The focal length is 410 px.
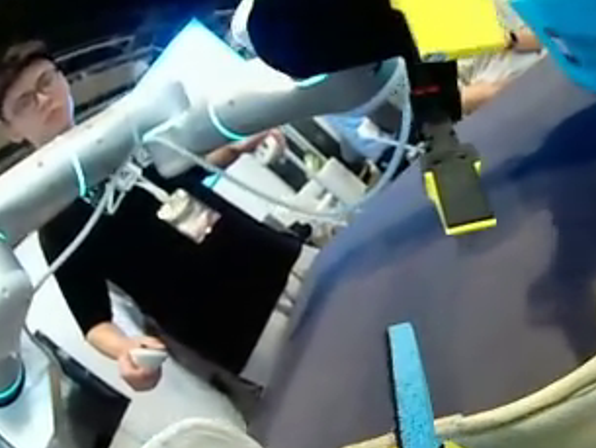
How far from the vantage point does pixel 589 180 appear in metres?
0.275

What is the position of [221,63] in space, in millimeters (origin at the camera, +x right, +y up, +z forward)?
(-402, 753, 1844)

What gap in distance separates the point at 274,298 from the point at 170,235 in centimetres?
28.8

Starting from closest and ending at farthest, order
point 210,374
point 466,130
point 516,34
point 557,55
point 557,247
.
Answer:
1. point 557,247
2. point 557,55
3. point 466,130
4. point 516,34
5. point 210,374

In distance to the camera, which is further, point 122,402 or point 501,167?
point 122,402

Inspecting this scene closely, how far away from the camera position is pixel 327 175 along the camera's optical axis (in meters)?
4.610

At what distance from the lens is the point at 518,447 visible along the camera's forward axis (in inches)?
3.92

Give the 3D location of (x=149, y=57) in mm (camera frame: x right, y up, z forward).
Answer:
(-2712, 2837, 6376)

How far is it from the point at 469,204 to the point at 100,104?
7144mm

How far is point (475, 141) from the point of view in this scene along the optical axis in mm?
585

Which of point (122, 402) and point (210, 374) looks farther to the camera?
point (210, 374)

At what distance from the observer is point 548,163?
353 mm

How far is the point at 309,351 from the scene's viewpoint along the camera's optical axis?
1.898 feet

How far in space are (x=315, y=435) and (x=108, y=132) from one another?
56.8 centimetres

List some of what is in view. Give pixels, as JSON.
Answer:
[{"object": "insole", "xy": [407, 402]}]

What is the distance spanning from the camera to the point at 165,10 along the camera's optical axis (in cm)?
593.1

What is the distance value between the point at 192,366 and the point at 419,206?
116.26 inches

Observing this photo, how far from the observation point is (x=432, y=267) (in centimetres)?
41.7
